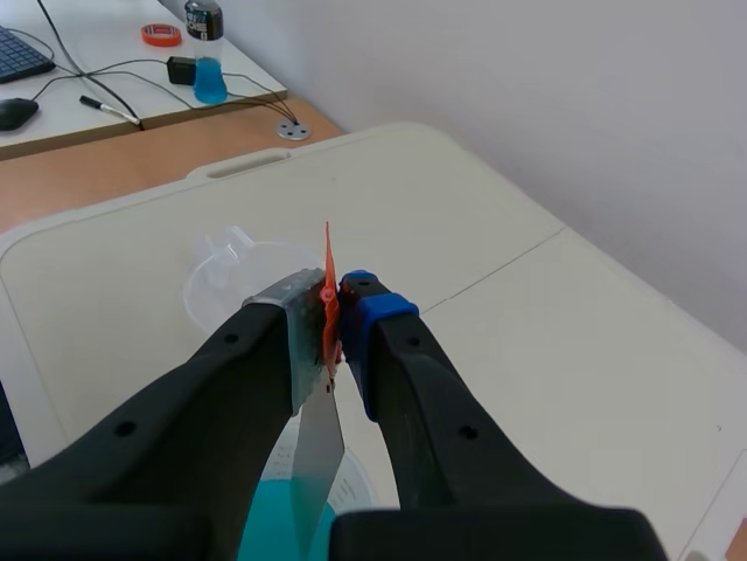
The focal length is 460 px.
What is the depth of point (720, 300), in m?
0.577
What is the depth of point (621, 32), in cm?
54.3
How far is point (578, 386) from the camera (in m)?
0.398
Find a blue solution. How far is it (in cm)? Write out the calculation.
Location: (211, 90)
Edges: (210, 59), (210, 103)
Size in pixels = 103 − 59 = 44 px
Physical size ≈ 8.9 cm
Depth = focal length × physical size ÷ size in pixels = 460 × 8.9 ÷ 44 = 93.0 cm
